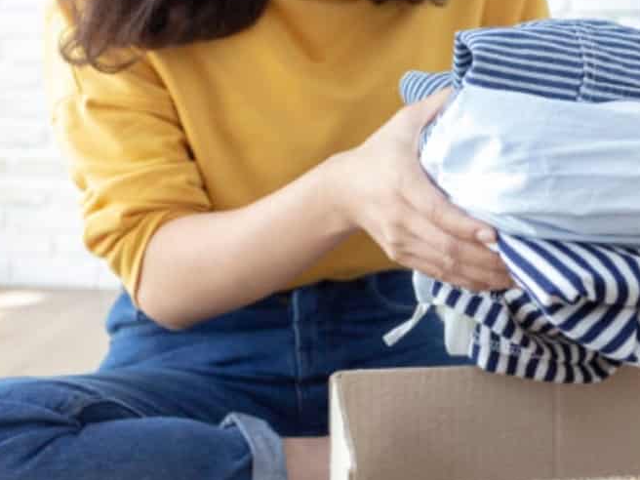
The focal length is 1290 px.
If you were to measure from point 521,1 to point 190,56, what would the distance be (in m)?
0.31

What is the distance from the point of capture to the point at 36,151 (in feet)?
8.04

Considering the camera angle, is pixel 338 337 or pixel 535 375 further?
pixel 338 337

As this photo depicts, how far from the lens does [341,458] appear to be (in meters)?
0.63

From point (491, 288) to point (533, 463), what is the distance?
13 centimetres

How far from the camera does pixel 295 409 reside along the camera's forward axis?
1.10 metres

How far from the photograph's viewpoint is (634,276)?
646mm

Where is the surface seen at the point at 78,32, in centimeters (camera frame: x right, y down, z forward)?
(-19, -17, 106)

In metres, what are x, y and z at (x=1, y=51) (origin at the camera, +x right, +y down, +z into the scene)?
(-0.59, -0.35, 2.43)

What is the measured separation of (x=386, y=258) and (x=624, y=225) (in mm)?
473

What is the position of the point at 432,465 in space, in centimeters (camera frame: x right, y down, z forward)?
(7, 14, 78)

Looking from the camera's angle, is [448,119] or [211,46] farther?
[211,46]

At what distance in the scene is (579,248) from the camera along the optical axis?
66 cm

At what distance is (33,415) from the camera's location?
95 centimetres

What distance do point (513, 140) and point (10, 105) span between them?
193 centimetres

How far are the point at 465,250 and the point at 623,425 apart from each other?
18 centimetres

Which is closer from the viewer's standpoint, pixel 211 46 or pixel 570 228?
pixel 570 228

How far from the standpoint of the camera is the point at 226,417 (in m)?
1.03

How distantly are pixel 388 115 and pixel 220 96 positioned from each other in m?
0.14

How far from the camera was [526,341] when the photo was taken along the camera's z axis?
2.46 ft

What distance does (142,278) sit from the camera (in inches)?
41.3
